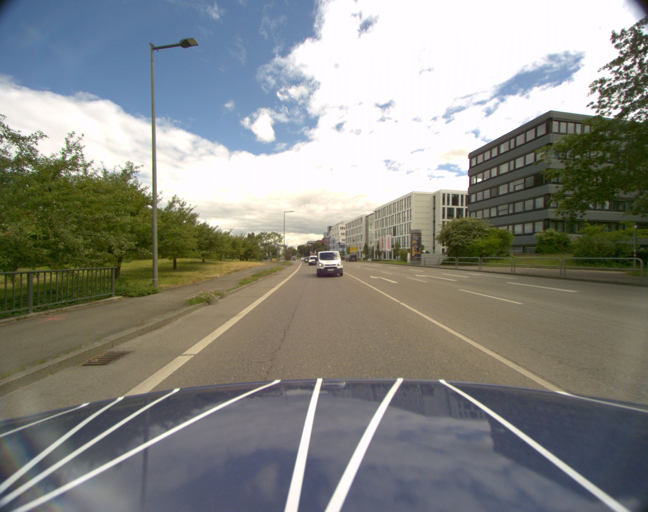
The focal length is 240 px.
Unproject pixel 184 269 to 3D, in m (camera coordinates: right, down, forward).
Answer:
(-13.99, 1.41, 23.56)

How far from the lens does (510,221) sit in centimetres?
3769

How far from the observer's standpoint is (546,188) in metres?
32.8

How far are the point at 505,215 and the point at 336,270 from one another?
34911 millimetres

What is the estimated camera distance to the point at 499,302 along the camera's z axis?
7.90 m

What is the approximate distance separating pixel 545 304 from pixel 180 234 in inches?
697

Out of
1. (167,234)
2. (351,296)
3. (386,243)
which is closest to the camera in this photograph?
(351,296)

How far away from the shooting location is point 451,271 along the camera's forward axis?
66.1ft

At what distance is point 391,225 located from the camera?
246 feet

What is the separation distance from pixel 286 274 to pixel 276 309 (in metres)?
15.1

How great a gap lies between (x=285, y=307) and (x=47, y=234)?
7532mm

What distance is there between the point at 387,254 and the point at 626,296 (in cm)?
7019

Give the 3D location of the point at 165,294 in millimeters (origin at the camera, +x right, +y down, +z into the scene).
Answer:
(-6673, 1615, 9839)

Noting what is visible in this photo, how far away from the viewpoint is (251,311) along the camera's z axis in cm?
745

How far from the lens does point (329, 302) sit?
8715 millimetres

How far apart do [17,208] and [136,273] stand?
15.3m

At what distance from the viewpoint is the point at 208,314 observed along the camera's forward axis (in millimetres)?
7206

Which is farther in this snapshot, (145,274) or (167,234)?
(145,274)

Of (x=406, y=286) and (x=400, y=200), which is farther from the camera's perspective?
(x=400, y=200)

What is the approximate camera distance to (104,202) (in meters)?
8.82

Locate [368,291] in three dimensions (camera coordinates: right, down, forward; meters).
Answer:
(2.04, 1.64, 10.98)

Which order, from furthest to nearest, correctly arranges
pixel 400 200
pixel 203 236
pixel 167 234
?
pixel 400 200
pixel 203 236
pixel 167 234

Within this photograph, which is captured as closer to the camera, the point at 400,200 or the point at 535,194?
the point at 535,194
